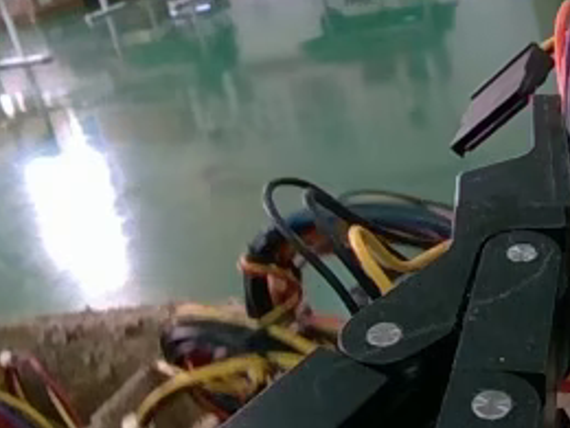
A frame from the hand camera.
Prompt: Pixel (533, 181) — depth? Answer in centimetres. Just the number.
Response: 13.3

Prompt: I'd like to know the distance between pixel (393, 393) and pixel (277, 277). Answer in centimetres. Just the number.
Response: 28.7

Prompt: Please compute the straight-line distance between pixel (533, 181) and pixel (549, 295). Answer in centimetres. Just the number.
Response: 3.0

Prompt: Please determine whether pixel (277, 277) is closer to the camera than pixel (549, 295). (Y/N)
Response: N

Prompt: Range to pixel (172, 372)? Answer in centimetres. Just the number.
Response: 35.4

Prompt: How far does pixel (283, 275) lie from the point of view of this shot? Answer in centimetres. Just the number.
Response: 38.7

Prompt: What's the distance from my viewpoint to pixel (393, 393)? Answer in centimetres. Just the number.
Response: 10.0

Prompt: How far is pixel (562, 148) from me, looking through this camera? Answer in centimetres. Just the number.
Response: 14.0

